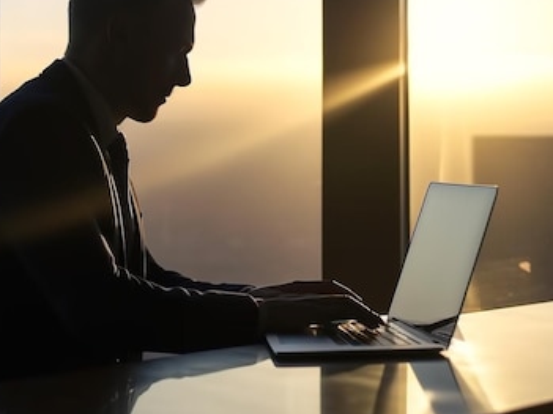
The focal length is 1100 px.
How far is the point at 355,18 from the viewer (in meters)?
2.82

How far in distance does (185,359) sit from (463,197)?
0.55m

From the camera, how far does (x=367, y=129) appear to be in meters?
2.85

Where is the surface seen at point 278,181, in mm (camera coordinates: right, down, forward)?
(4, -65, 2838)

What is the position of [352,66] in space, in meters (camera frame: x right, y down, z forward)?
(0.19, -0.36, 2.83)

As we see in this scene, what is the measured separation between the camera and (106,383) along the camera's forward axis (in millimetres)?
1416

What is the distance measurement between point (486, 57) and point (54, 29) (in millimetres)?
1175

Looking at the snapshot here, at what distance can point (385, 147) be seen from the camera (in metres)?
2.86

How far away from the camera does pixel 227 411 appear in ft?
4.13

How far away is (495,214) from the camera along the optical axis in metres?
3.10

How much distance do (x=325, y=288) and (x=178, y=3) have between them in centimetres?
59

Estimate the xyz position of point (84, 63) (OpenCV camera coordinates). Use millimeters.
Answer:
(-344, -257, 1994)

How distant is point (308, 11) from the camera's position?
2.84 meters

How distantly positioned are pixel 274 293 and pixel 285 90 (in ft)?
3.27

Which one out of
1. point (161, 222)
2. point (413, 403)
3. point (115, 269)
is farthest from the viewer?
point (161, 222)

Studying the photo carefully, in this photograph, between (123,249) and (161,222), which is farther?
(161,222)

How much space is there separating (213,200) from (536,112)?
3.24 feet

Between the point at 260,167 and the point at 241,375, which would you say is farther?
the point at 260,167

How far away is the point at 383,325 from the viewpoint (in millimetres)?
1838

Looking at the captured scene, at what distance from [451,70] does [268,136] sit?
0.55 metres

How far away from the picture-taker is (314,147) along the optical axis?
286 centimetres

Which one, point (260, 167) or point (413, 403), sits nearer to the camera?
point (413, 403)

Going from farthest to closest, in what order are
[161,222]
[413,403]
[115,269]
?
1. [161,222]
2. [115,269]
3. [413,403]
